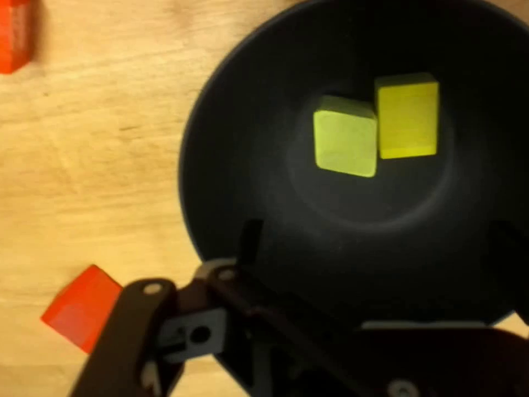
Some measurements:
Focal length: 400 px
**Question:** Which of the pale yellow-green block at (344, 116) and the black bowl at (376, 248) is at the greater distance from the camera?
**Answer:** The black bowl.

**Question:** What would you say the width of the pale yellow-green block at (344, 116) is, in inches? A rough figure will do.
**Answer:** 1 in.

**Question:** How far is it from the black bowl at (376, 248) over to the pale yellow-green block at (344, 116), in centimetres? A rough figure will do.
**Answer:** 8 cm.

